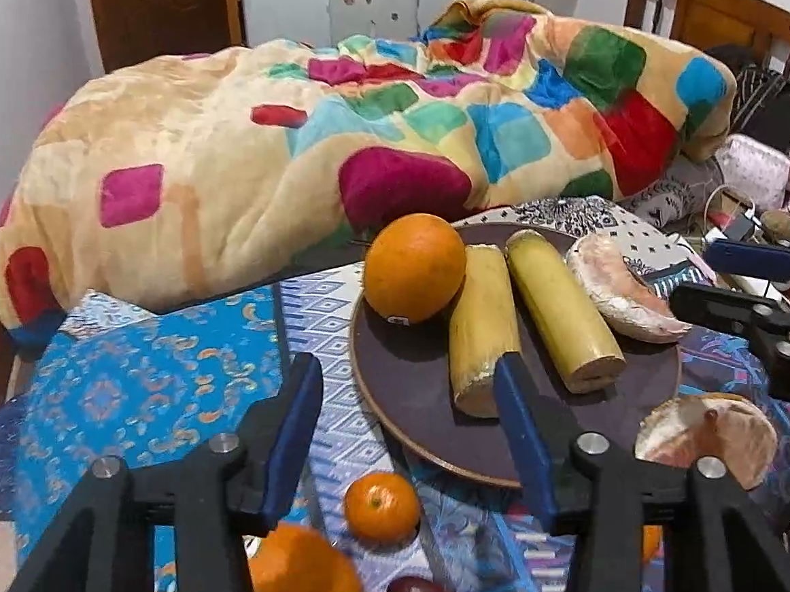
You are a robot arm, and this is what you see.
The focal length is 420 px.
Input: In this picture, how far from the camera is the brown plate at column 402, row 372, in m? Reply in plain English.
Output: The brown plate at column 402, row 372 sits 0.221 metres from the camera.
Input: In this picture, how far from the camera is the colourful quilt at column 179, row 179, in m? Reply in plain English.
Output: The colourful quilt at column 179, row 179 sits 0.435 metres from the camera.
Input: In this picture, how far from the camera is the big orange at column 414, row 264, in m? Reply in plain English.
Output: The big orange at column 414, row 264 sits 0.216 metres from the camera.
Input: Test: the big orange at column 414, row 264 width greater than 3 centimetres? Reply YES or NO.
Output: YES.
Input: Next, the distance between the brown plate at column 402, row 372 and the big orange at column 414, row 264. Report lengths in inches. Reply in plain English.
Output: Measured in 3D, the distance from the brown plate at column 402, row 372 to the big orange at column 414, row 264 is 2.3 inches.
